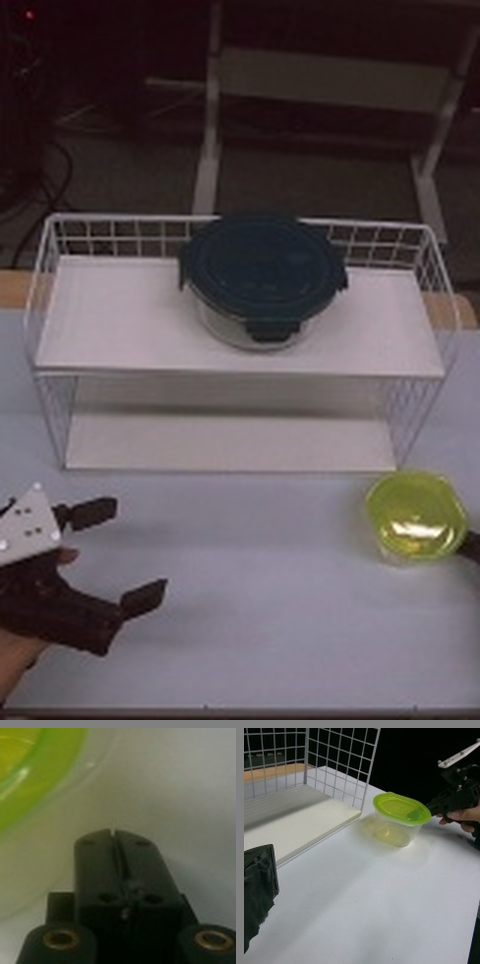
Camera-wise, the spot at pixel (x=113, y=959) or the spot at pixel (x=56, y=884), which is closer?

the spot at pixel (x=113, y=959)

What's the distance from my viewpoint to the spot at pixel (x=50, y=860), in cm? Round it.

about 12 cm

Determine whether the spot at pixel (x=183, y=940) is positioned at a distance of less than 9.1 cm from the camera.

yes

How far does the camera sit from the spot at pixel (x=77, y=954), in cm? Round it.

about 7 cm

Of the two, the spot at pixel (x=177, y=780) and the spot at pixel (x=231, y=919), which is closest to the camera?

the spot at pixel (x=231, y=919)

